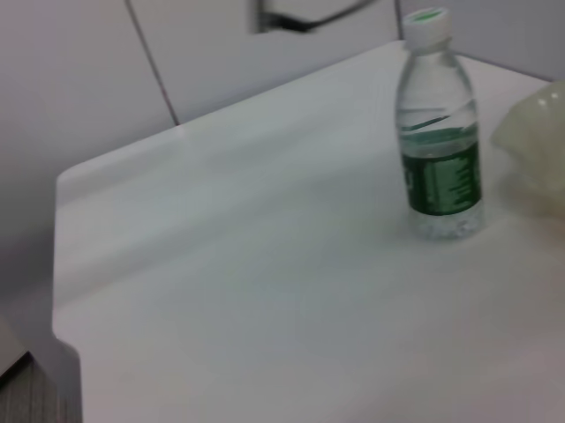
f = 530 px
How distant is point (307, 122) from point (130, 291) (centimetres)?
Roughly 34.7 cm.
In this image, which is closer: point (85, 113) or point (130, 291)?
Going with point (130, 291).
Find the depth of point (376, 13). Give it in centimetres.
88.0 cm from the camera.
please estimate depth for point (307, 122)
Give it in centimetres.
Depth: 73.4 cm.
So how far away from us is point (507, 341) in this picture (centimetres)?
35.4 cm, roughly.
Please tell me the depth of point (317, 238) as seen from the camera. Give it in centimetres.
Depth: 50.4 cm.
